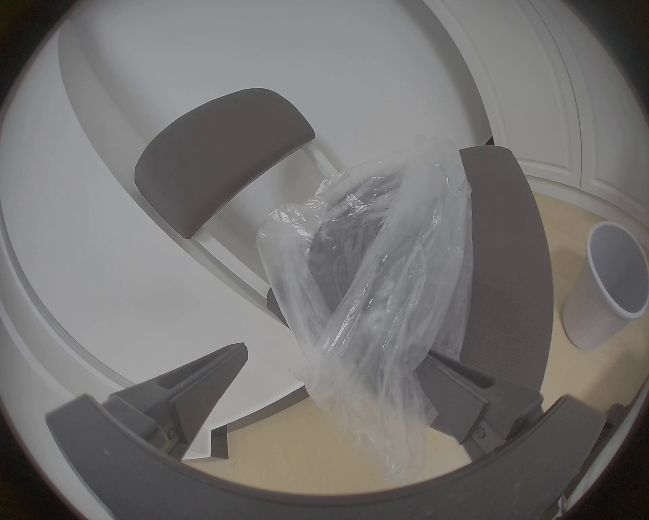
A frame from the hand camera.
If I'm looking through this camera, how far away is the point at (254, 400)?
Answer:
Roughly 49.9cm from the viewpoint.
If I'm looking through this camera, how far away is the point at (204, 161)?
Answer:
Roughly 24.1cm from the viewpoint.
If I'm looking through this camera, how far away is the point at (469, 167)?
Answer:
Roughly 20.0cm from the viewpoint.
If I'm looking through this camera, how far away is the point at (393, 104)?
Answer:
Roughly 49.8cm from the viewpoint.
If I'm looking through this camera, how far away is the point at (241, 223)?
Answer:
Roughly 51.7cm from the viewpoint.
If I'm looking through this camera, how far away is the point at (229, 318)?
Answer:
Roughly 33.3cm from the viewpoint.
